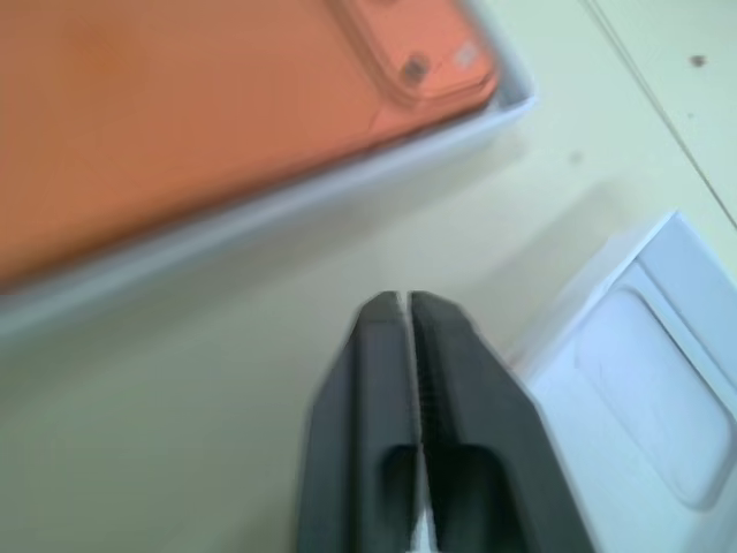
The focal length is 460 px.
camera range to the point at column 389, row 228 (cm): 13.3
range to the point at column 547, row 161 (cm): 16.8
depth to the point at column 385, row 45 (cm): 12.5
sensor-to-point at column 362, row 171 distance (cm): 12.7
